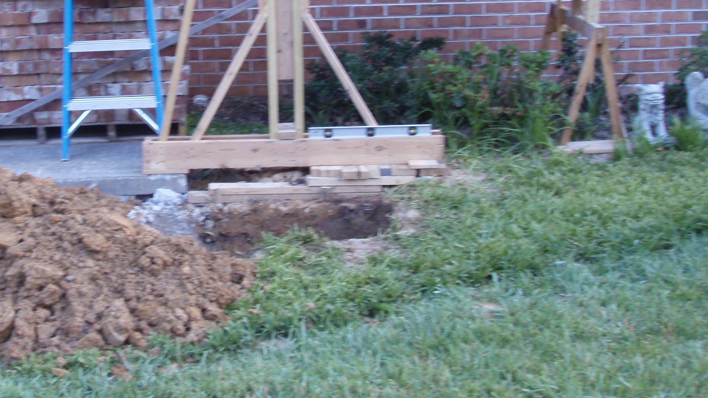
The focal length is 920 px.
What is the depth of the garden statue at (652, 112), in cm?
549.6
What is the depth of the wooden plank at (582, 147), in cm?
522.7
